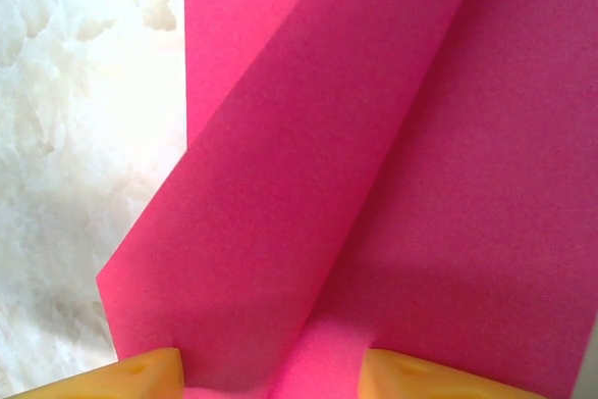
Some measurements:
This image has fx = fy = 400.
Prompt: Must the jaws be moved left so they line up with the paper at pixel (354, 170)? Yes or no?
Response: no

Prompt: If the gripper moves 2cm in the direction it points, is it still short of the paper at pixel (354, 170), or not? Yes or no?
Response: no

